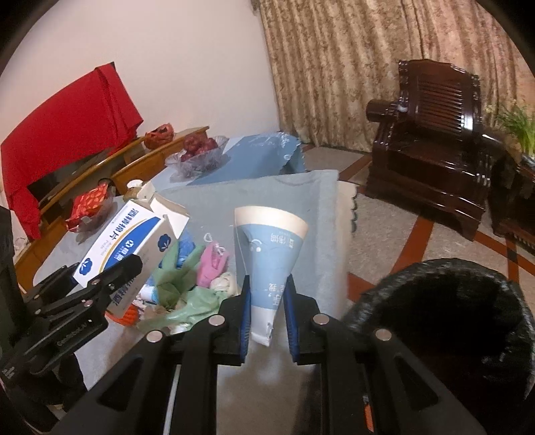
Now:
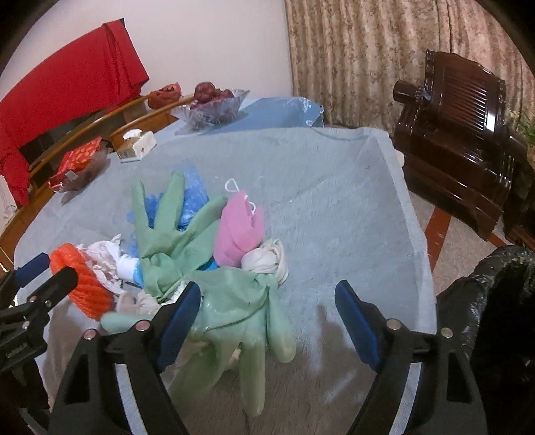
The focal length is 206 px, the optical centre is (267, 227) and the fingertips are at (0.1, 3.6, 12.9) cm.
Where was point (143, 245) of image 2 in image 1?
[157, 278]
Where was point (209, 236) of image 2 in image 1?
[194, 271]
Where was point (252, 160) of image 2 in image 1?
[229, 208]
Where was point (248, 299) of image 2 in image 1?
[208, 303]
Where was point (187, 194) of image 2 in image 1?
[181, 245]
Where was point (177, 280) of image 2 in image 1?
[177, 297]
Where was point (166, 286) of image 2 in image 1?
[171, 301]
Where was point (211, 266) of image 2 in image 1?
[194, 288]
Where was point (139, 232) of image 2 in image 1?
[153, 271]
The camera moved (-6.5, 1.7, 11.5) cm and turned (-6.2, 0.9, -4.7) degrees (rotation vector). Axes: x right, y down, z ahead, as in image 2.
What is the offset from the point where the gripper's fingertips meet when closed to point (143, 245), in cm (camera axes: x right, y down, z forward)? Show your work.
Same point in image 1: (157, 278)
Lens distortion: too large to triangulate
Estimated depth ≈ 16.0 cm
Right of the camera ≈ -11.1 cm
Down from the camera ≈ 1.5 cm
From the fingertips = (right, down, depth) − fingertips = (-11.1, 1.5, 16.0) − (0.1, 3.6, 12.9) = (-11.2, -2.1, 3.1) cm
Would the fingertips close on that exact spot? no
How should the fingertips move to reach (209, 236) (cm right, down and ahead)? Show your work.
Same point in image 1: (194, 271)
Lens distortion: too large to triangulate
Estimated depth ≈ 18.7 cm
Right of the camera ≈ -5.5 cm
Down from the camera ≈ 0.8 cm
From the fingertips = (right, down, depth) − fingertips = (-5.5, 0.8, 18.7) − (0.1, 3.6, 12.9) = (-5.6, -2.8, 5.8) cm
Would the fingertips close on that exact spot? no
